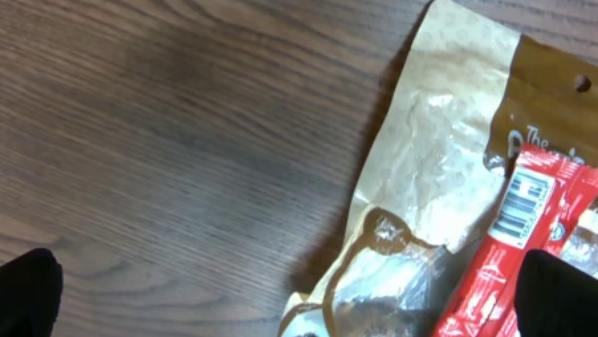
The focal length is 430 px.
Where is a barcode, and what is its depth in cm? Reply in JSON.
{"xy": [528, 191], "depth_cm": 17.4}
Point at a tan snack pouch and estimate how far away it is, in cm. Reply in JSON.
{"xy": [496, 93], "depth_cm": 19.0}
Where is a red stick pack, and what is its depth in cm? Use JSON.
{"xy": [554, 186], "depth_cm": 17.3}
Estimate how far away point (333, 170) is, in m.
0.220
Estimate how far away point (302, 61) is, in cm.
20.7
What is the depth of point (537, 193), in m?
0.174
